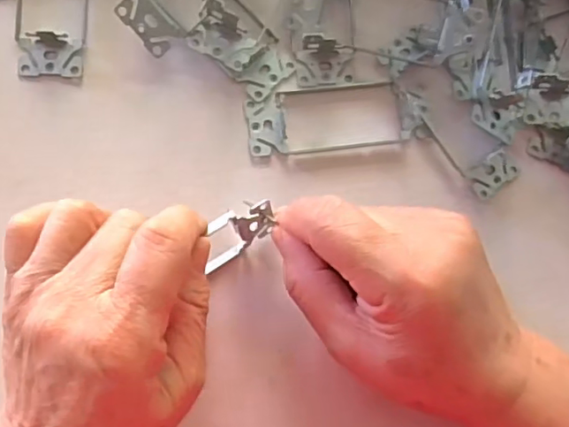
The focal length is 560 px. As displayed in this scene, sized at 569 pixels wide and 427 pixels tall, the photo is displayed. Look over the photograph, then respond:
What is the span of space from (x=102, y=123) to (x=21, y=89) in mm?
45

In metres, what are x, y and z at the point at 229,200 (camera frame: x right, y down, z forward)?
(-0.030, -0.007, 0.304)

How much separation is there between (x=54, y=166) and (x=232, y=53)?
113 mm

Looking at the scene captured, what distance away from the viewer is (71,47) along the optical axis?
0.300 meters

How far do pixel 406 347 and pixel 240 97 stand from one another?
0.162 m

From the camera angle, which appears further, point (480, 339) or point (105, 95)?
point (105, 95)

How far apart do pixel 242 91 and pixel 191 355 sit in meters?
0.147

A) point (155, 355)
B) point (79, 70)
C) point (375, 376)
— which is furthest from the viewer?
point (79, 70)

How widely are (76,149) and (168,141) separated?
48 millimetres

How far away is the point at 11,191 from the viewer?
288mm

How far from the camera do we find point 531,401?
0.251 meters

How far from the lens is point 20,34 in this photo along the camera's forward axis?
0.298m

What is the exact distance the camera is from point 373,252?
0.227 m

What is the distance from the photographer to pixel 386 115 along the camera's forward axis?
0.323 metres

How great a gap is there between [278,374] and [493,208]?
0.154m

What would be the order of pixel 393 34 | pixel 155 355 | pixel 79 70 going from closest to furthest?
1. pixel 155 355
2. pixel 79 70
3. pixel 393 34

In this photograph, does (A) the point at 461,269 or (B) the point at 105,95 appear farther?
(B) the point at 105,95

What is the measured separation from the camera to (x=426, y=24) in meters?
0.331

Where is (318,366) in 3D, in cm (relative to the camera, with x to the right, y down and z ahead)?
(1.8, 8.2, 29.9)

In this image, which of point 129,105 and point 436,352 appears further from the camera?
point 129,105

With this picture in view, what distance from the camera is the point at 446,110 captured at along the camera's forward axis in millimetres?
325

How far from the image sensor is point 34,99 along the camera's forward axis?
29.7 cm

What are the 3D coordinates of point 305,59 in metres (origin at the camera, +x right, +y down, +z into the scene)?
(0.012, -0.087, 0.319)
